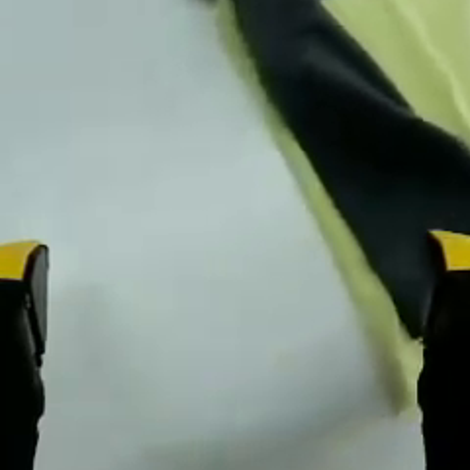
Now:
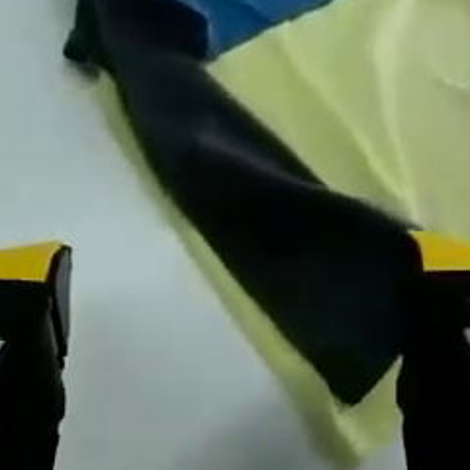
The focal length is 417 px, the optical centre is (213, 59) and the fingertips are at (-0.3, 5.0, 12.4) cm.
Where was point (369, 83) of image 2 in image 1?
[465, 38]
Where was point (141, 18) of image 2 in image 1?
out of view
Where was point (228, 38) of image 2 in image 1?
out of view
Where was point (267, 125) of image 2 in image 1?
[373, 60]
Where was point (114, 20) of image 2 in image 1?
out of view
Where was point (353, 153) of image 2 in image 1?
[448, 96]
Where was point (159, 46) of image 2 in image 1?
out of view
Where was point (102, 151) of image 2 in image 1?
[218, 70]
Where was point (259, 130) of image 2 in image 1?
[365, 62]
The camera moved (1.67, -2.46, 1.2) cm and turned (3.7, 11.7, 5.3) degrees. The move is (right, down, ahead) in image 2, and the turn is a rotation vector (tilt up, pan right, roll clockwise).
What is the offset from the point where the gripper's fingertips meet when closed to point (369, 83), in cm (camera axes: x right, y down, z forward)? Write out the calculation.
In image 1: (465, 38)
Lens distortion: too large to triangulate
Depth by eye ≈ 24.8 cm
Right of the camera ≈ 9.7 cm
Down from the camera ≈ 1.5 cm
From the fingertips = (right, down, depth) - fingertips = (9.7, 1.5, 24.8) - (-0.3, 5.0, 12.4) = (10.0, -3.5, 12.4) cm
Is that point where the fingertips would close? no
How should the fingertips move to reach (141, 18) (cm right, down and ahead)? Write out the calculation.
In image 1: out of view, so can't triangulate
Depth by eye ≈ 25.1 cm
Right of the camera = (x - centre x) × depth / focal length = (141 - 213) × 25.1 / 417 = -4.3 cm
Down from the camera = (y - centre y) × depth / focal length = (18 - 59) × 25.1 / 417 = -2.5 cm
From the fingertips = (right, down, depth) - fingertips = (-4.3, -2.5, 25.1) - (-0.3, 5.0, 12.4) = (-4.0, -7.5, 12.7) cm
Is that point where the fingertips would close? no
